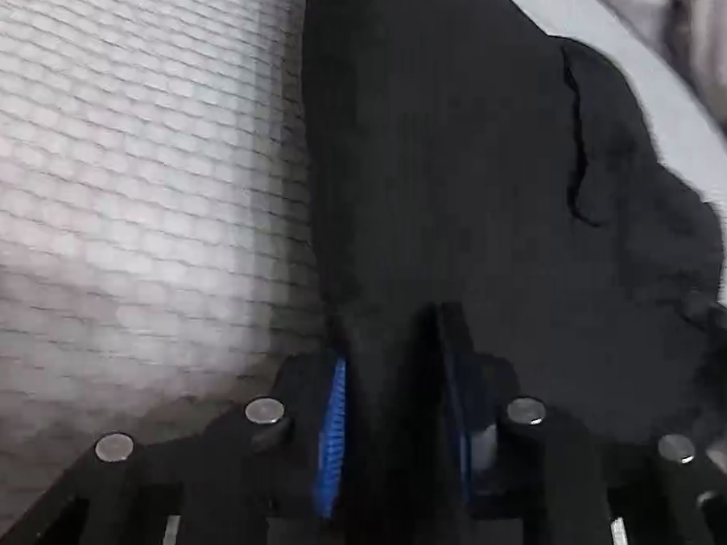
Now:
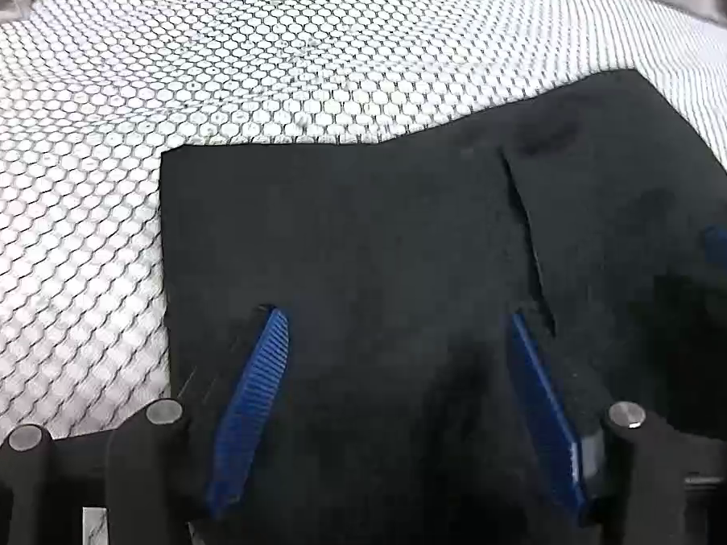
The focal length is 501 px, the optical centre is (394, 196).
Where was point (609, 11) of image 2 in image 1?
out of view
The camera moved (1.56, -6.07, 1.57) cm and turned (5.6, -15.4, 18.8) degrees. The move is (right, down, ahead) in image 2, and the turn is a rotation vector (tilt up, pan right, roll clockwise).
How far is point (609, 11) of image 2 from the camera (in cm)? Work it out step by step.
In image 1: out of view, so can't triangulate
Depth ≈ 42.6 cm
